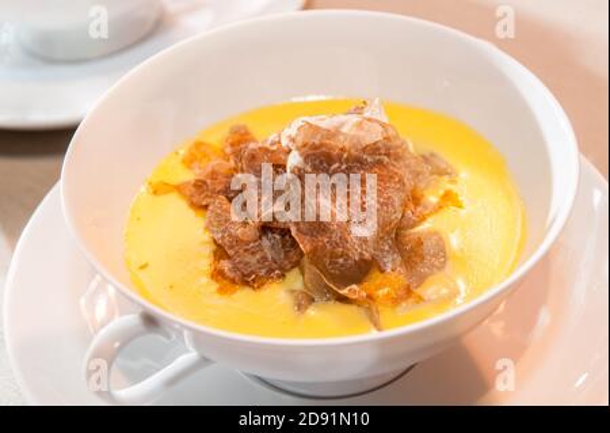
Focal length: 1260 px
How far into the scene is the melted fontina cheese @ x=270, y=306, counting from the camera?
About 11.1 in
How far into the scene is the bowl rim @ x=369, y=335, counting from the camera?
About 9.5 in
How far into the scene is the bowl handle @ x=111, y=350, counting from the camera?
About 10.2 in
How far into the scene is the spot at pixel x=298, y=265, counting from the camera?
About 11.4 in
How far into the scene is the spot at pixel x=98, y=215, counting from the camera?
About 11.8 in
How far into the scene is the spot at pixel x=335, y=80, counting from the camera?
About 13.8 in
